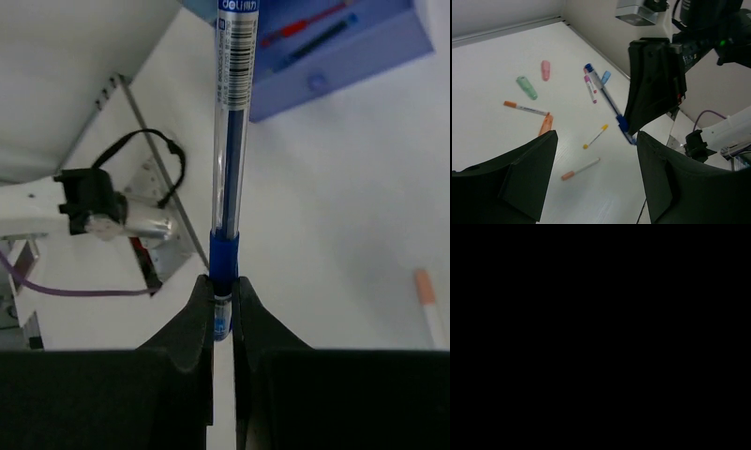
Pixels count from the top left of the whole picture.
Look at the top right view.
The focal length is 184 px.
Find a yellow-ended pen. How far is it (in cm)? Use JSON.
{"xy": [595, 137], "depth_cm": 56.8}
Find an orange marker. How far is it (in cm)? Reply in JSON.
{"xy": [547, 124], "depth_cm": 50.6}
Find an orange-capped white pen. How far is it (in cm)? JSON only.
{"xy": [568, 175], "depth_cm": 45.9}
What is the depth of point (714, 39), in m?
0.279
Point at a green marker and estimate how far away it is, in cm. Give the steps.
Position in the image: (527, 86)
Edge pixels: (519, 76), (536, 99)
Apparent size = √((536 − 519)² + (99 − 76)²) = 29 px
Real size ≈ 8.7 cm
Distance = focal length × real size / apparent size = 184 × 8.7 / 29 = 55.2 cm
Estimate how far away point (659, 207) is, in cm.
9.2
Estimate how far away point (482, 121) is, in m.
0.440
